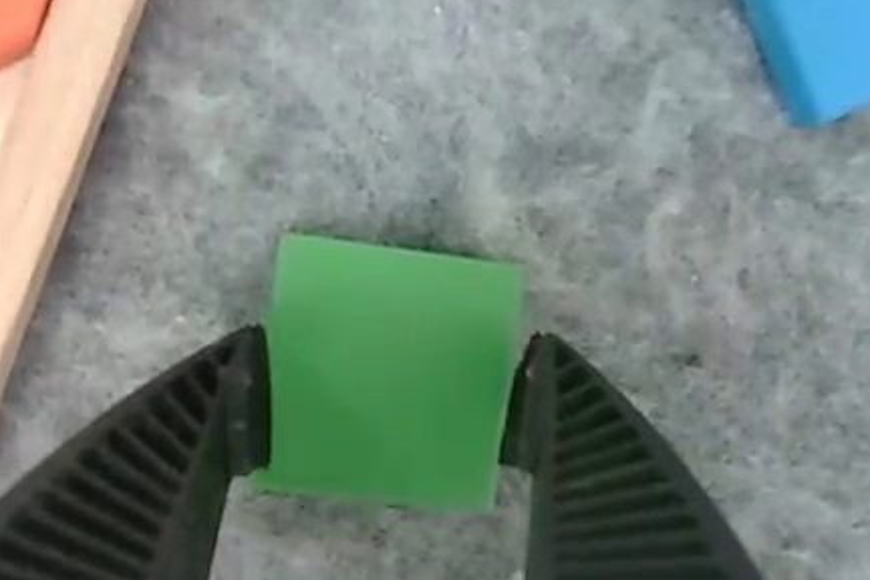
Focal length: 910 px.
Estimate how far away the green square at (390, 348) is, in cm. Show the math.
Real span ≈ 3.5 cm
Edges: (372, 497), (403, 249)
Span in pixels = √((403 − 372)² + (497 − 249)²) = 250 px
Depth = focal length × real span / span in pixels = 910 × 3.5 / 250 = 12.7 cm
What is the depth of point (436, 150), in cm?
14.0
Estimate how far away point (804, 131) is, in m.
0.143
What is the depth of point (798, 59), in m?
0.136
